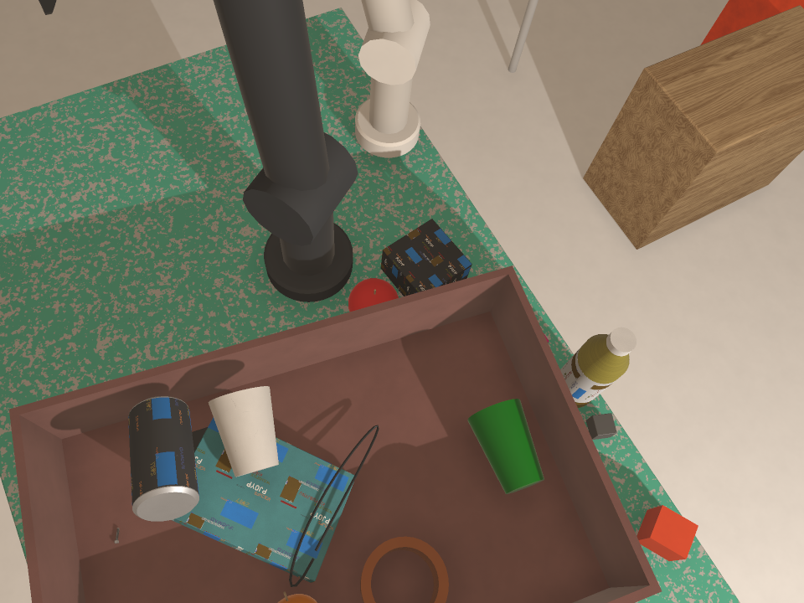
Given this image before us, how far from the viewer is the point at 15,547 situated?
1.551 meters

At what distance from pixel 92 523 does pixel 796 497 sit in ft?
5.643

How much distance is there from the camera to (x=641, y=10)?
2.460 meters

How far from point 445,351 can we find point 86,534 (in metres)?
0.495

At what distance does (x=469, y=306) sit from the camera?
0.893 meters

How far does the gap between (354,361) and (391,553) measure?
247 millimetres

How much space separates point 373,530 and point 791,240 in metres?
1.852

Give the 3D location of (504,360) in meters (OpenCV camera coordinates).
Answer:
(0.141, 0.081, 0.909)

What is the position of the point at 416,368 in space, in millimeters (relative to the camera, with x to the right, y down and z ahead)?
(20, 90, 895)

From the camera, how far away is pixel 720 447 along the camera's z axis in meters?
1.783

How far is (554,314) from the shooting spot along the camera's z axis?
1911mm

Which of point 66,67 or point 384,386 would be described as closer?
point 384,386

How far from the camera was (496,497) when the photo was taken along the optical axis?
83.2cm

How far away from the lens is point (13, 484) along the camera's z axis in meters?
0.798

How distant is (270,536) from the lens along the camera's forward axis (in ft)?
2.444

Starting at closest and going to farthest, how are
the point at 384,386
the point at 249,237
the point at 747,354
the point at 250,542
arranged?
the point at 250,542, the point at 384,386, the point at 249,237, the point at 747,354

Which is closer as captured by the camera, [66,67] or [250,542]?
[250,542]
